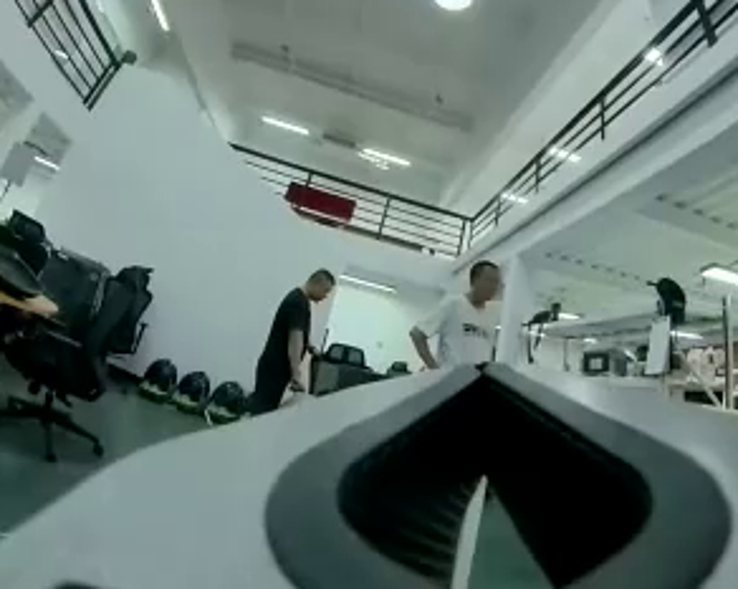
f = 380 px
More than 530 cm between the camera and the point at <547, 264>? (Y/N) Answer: N.
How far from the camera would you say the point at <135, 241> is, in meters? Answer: 3.845 m.
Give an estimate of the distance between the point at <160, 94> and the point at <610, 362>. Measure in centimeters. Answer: 530.2 cm.
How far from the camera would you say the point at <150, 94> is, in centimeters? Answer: 409.2 cm.
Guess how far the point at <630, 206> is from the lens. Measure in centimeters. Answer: 213.6 cm.
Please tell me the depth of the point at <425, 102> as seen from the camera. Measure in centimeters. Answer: 607.8 cm.
